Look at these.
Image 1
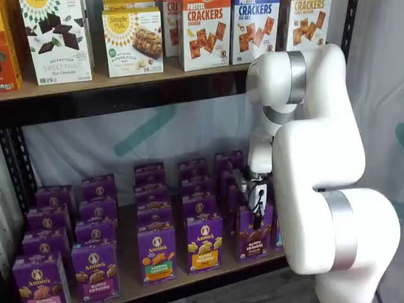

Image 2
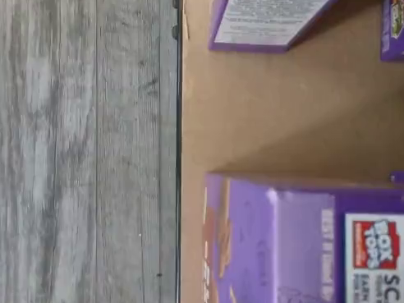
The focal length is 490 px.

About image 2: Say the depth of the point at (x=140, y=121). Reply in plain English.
It's 37.0 centimetres away.

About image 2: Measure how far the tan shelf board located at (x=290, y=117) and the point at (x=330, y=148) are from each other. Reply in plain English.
Somewhere around 3.1 centimetres.

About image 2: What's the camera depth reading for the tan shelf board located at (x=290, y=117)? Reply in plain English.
About 30.7 centimetres.

